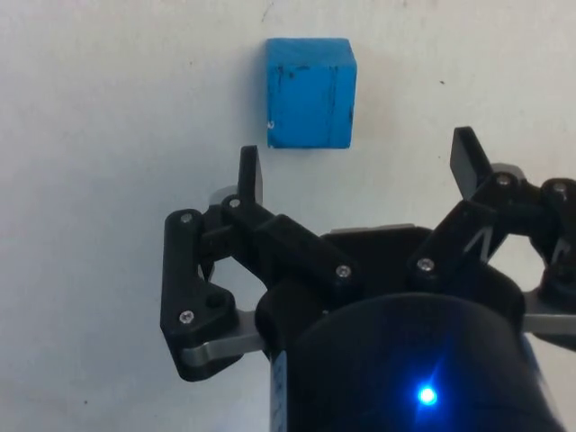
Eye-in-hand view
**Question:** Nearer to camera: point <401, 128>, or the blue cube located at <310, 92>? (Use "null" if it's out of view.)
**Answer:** blue cube located at <310, 92>

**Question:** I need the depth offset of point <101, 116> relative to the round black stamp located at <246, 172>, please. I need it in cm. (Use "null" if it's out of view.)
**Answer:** null

